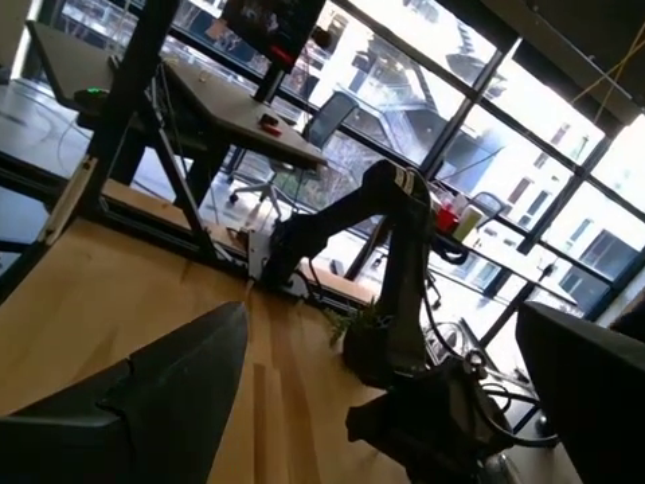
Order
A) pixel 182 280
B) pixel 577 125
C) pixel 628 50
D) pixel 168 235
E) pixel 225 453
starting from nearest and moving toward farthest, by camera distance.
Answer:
pixel 225 453
pixel 182 280
pixel 168 235
pixel 628 50
pixel 577 125

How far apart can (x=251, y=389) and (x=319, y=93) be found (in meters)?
3.53

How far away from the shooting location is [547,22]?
11.484ft

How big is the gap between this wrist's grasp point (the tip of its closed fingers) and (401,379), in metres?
0.36

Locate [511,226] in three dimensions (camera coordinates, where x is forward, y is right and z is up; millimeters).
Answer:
(4426, 1974, 162)

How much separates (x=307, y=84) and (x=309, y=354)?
3.40 m

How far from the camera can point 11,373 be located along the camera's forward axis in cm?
46.1

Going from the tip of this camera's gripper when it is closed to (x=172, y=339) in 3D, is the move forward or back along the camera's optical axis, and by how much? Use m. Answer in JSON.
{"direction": "back", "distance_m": 0.026}

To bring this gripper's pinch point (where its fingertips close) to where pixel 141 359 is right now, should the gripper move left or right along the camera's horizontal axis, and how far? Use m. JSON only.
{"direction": "left", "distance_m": 0.047}

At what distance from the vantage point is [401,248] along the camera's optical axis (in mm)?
535

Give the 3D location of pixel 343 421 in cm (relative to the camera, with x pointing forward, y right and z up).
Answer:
(64.6, 3.2, -26.7)

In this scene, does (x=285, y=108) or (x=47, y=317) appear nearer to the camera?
(x=47, y=317)

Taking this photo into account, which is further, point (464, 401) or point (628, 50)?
point (628, 50)

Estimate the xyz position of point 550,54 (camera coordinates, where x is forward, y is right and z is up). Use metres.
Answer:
(3.646, 1.979, 1.628)

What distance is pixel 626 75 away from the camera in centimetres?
370.7

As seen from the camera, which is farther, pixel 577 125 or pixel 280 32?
pixel 577 125

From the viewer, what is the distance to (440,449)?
0.43 metres

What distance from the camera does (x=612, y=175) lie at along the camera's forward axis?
13.787ft

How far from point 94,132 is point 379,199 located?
0.46 meters

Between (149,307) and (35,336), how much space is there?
0.521ft

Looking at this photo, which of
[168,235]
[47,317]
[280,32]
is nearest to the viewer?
[47,317]

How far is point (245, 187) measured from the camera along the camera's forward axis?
153.99 inches

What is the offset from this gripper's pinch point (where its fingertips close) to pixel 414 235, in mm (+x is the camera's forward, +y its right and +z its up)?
(425, 97, 26)

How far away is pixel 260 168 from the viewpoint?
3858 mm

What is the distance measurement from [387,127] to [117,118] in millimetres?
3499

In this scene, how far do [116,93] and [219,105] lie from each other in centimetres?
70.0

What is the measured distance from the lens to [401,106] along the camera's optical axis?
3.90 m
